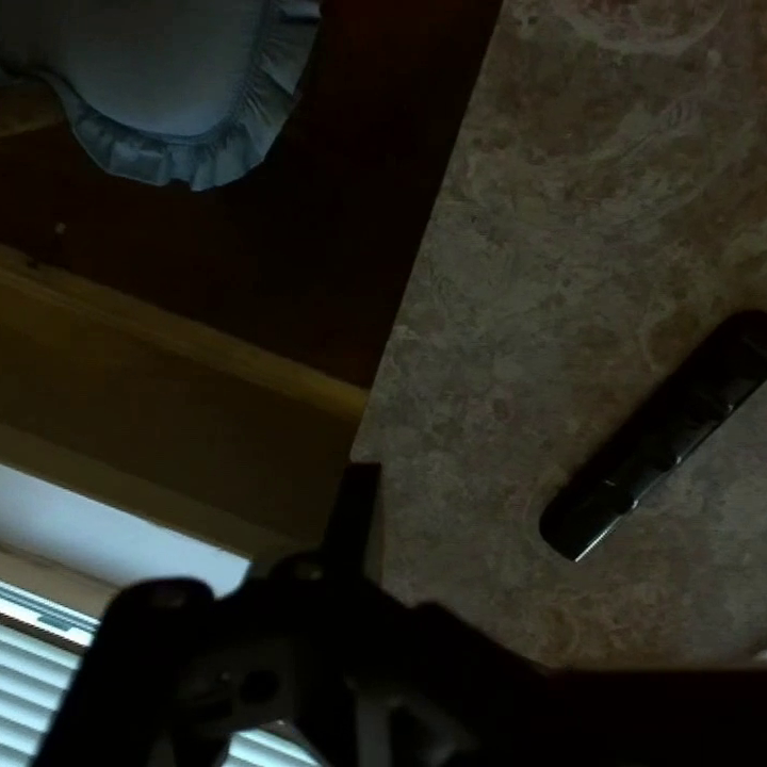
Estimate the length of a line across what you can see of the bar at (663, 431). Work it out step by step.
Real span ≈ 4.6 cm
Opposite edges: (639, 406), (688, 456)
Span in the image = √((688 - 639)² + (456 - 406)²) = 70 px
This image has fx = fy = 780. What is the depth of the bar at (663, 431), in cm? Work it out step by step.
Depth = focal length · real span / span in the image = 780 · 4.6 / 70 = 51.3 cm
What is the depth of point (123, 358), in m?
1.00
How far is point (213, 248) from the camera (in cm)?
112.9
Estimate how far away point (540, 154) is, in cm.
49.7
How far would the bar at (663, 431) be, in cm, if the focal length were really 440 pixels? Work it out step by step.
Depth = focal length · real span / span in the image = 440 · 4.6 / 70 = 28.9 cm
